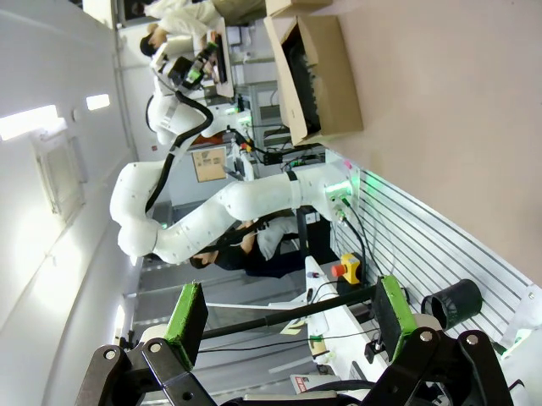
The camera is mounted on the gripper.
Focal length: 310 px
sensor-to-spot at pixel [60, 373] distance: 1.780 metres
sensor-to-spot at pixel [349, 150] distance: 0.628 metres
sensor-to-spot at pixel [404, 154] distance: 0.448 metres
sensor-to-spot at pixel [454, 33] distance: 0.276 metres
